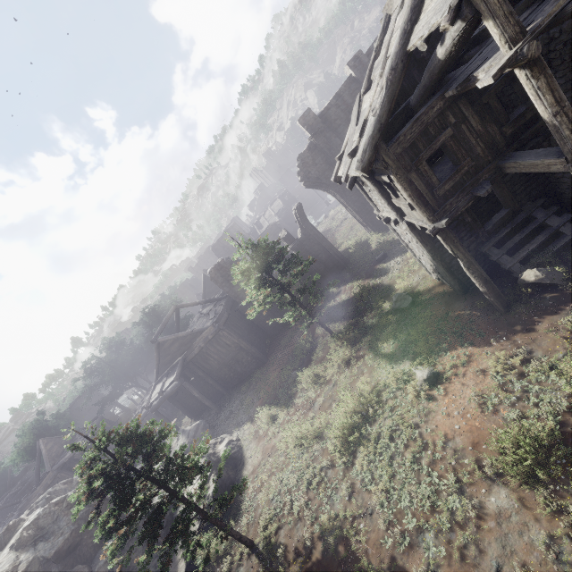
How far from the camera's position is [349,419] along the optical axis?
1185 centimetres

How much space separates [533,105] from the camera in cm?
814

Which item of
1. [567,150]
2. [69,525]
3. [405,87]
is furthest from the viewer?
[69,525]

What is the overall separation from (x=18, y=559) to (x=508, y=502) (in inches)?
736

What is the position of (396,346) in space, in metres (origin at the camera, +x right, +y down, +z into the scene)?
(5.20, 2.84, 13.47)

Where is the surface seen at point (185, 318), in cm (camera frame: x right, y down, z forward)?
(-1583, 514, 4503)

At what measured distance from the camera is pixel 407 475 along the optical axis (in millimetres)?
8867

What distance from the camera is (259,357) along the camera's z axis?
77.8ft

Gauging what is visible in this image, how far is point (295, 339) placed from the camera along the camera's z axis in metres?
22.8

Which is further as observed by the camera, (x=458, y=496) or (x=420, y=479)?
(x=420, y=479)

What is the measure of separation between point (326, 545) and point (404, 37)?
1507 cm

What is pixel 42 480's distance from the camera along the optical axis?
1280 inches

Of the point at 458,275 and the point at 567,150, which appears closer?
the point at 567,150

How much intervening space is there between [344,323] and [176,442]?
617 inches

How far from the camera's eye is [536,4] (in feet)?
22.0

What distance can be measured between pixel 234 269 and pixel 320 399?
836cm

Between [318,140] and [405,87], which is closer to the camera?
[405,87]

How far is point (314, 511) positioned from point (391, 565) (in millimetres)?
3484

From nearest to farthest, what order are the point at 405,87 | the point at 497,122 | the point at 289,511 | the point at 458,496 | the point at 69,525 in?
the point at 458,496, the point at 497,122, the point at 289,511, the point at 405,87, the point at 69,525

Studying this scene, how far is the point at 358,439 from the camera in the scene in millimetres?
11234

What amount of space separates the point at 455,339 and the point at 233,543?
12539 mm

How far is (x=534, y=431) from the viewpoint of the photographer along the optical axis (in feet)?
23.8

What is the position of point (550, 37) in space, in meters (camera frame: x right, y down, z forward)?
(6.73, -6.30, 7.27)
